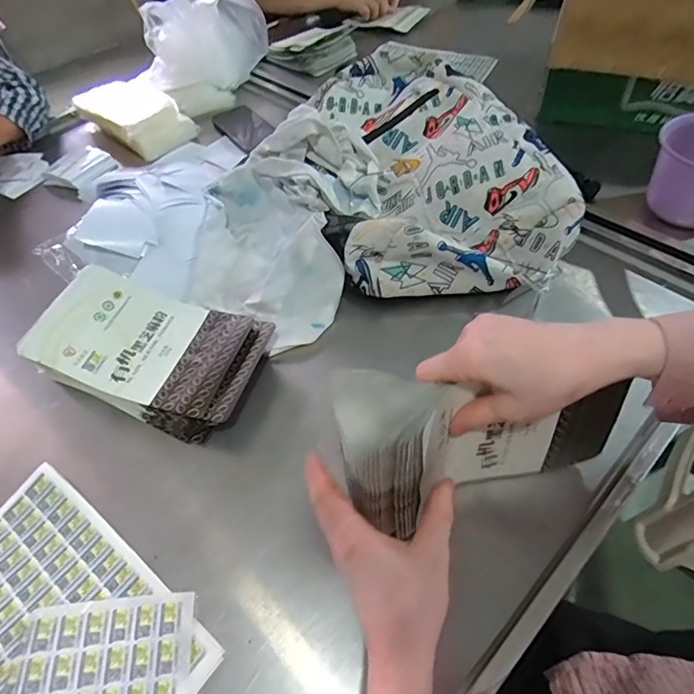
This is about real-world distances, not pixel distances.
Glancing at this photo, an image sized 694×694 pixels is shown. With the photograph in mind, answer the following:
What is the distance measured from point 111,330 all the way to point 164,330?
0.058m

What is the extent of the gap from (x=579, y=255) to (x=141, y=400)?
58.3 centimetres

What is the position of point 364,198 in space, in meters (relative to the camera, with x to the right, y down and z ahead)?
(0.026, -0.220, 0.698)

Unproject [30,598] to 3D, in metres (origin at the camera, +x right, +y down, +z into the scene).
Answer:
(-0.291, 0.231, 0.433)

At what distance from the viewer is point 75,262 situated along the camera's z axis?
651 millimetres

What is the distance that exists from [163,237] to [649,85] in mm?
757

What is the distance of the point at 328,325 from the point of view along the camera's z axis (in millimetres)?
591

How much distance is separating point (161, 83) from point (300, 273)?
65.5 cm

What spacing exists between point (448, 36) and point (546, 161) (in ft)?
3.105

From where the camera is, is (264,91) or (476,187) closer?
(476,187)

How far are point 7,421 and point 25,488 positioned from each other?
0.361 ft

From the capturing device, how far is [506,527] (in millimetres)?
478

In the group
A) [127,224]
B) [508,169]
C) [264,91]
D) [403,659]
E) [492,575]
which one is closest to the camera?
[403,659]

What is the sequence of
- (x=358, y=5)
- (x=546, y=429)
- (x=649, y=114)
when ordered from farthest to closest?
(x=358, y=5)
(x=649, y=114)
(x=546, y=429)

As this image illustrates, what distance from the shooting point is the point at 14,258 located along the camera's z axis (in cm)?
76.6

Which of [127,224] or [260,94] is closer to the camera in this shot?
[127,224]

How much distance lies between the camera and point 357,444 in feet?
1.127

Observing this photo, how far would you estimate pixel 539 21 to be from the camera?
1.063m

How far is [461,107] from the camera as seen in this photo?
2.208 feet

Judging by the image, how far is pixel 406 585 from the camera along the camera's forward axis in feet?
1.035

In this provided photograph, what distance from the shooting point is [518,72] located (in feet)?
3.940

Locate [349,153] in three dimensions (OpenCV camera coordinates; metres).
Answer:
(0.003, -0.287, 0.699)

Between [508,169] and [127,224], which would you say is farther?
[127,224]
